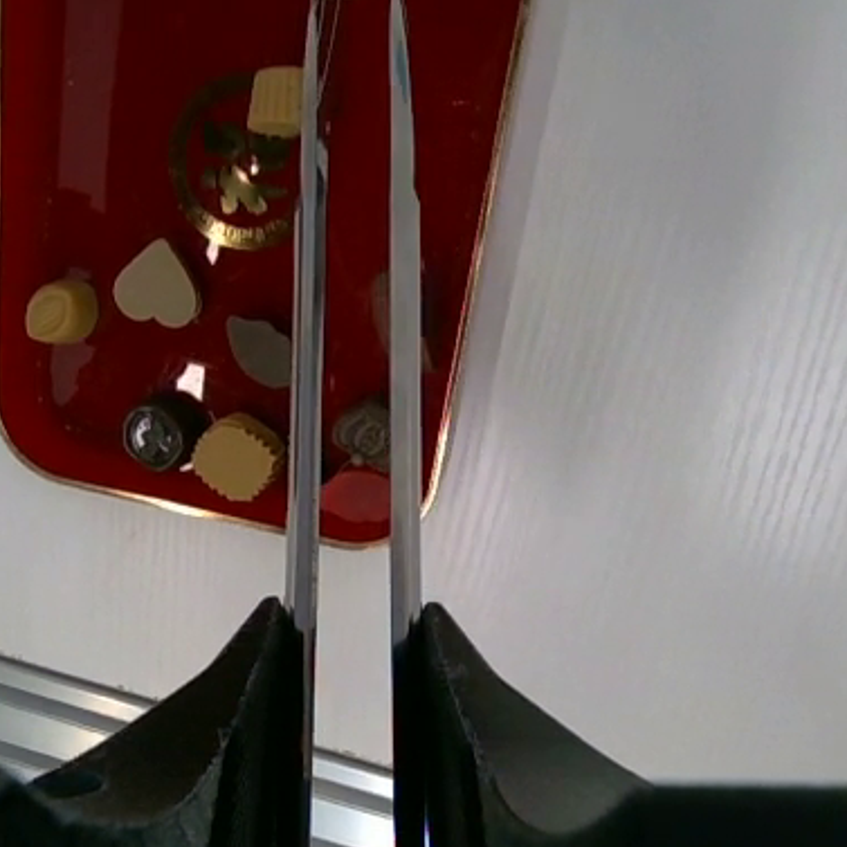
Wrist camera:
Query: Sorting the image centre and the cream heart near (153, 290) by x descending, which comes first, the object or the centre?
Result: the centre
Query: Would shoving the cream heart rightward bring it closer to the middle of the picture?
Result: yes
